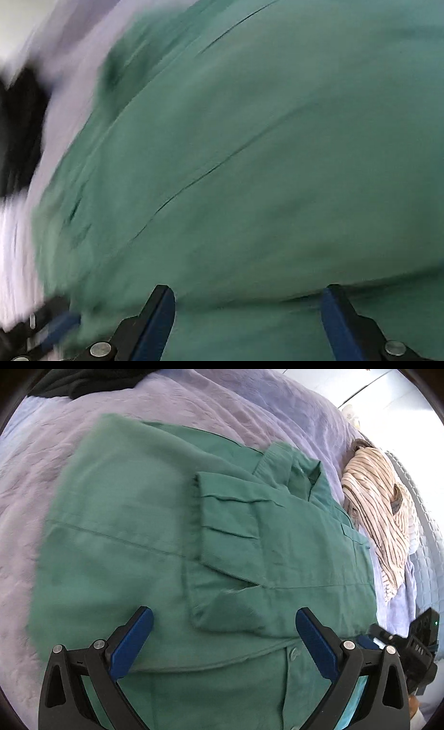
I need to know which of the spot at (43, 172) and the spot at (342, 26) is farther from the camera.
spot at (43, 172)
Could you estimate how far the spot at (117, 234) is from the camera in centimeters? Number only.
25.5
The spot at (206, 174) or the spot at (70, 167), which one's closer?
spot at (206, 174)
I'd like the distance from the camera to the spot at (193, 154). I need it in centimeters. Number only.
20.3
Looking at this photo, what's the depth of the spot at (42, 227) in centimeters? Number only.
38.2
